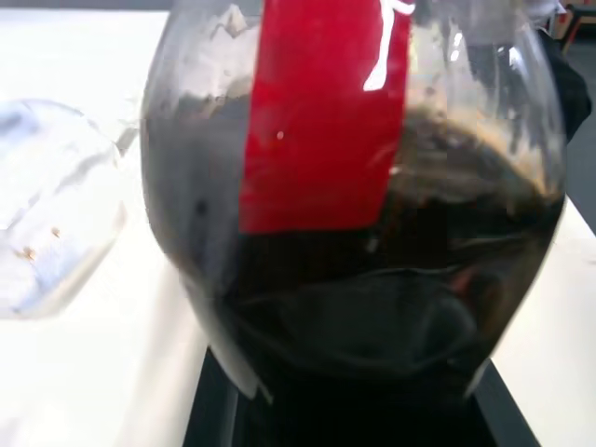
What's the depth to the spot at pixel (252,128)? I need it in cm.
10 cm.
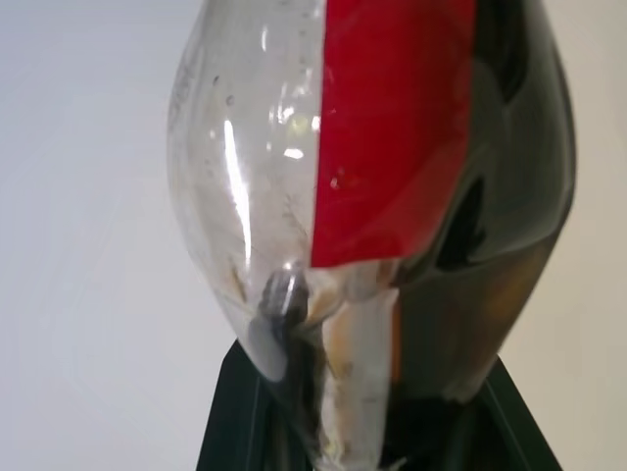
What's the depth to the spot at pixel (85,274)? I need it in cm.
31 cm.
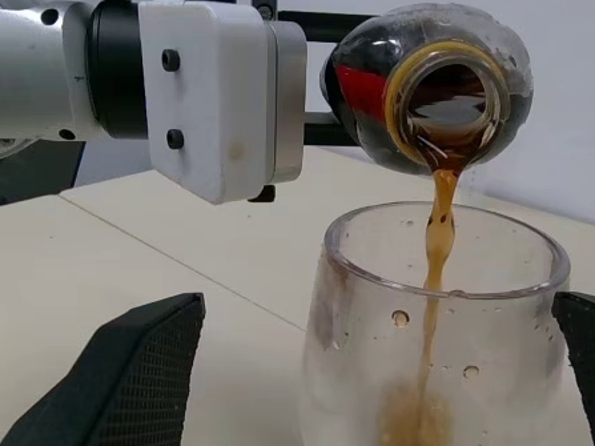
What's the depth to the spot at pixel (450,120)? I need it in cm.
13 cm.
